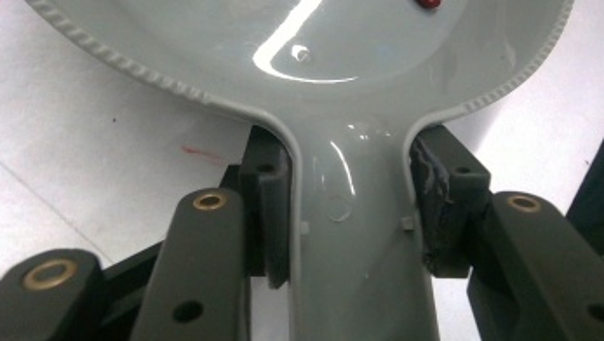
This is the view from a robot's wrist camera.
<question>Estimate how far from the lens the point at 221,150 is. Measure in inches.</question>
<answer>4.9 in</answer>
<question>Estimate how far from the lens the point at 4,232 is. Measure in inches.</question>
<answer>4.1 in</answer>
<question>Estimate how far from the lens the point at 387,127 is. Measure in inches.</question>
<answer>3.7 in</answer>
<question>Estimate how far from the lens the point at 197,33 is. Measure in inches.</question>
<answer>4.2 in</answer>
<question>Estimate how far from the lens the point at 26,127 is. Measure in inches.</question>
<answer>4.5 in</answer>
